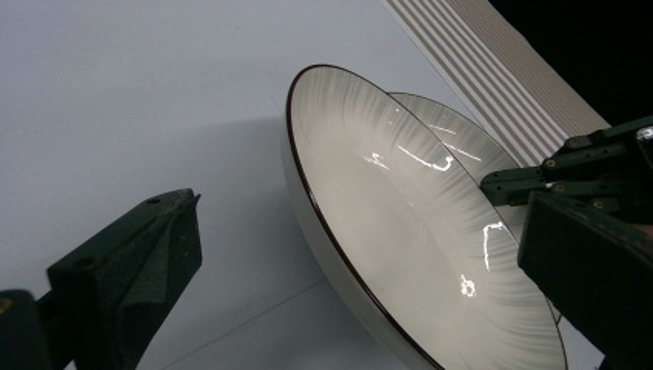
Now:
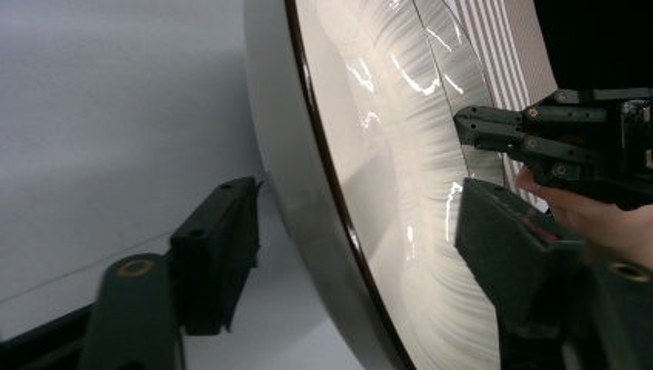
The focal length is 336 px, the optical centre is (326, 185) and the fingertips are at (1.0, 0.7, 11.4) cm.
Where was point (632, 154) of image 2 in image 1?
out of view
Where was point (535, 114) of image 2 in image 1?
[553, 164]
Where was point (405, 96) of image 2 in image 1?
[430, 179]
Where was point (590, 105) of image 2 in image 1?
[604, 143]
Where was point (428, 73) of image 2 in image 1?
[445, 156]
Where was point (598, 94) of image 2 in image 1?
[608, 132]
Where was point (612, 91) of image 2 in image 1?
[621, 126]
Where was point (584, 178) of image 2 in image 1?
[624, 206]
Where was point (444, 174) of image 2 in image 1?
[483, 235]
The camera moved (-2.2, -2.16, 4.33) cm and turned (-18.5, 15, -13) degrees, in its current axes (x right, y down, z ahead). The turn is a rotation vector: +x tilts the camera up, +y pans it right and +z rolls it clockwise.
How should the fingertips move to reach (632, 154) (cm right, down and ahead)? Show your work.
Same point in image 1: out of view, so can't triangulate
Depth ≈ 18.5 cm
Right of the camera ≈ 17.0 cm
Down from the camera ≈ -1.7 cm
Offset = (right, down, depth) - fingertips = (17.0, -1.7, 18.5) - (1.0, 0.7, 11.4) = (16.0, -2.4, 7.1) cm
Between the fingers? no
